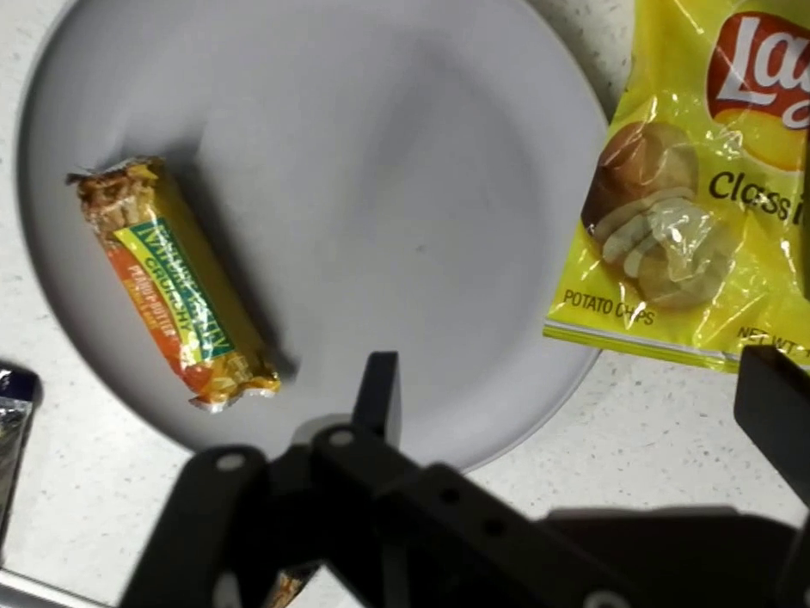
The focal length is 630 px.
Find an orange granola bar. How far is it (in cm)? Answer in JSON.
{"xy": [175, 288], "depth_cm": 27.1}
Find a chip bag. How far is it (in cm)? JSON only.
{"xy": [721, 214], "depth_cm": 21.8}
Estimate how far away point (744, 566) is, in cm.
8.4
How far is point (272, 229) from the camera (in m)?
0.285
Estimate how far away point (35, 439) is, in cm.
34.7
